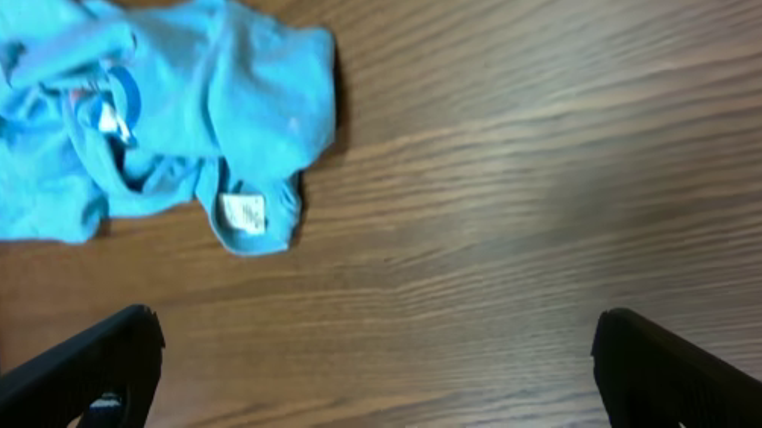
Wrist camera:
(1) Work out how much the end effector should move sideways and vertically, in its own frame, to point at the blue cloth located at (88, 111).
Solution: left 0.210m, down 0.049m
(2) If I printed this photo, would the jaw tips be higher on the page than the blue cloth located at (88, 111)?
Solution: no
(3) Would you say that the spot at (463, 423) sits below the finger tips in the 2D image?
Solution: yes
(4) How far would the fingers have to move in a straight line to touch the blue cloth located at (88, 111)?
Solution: 0.339m
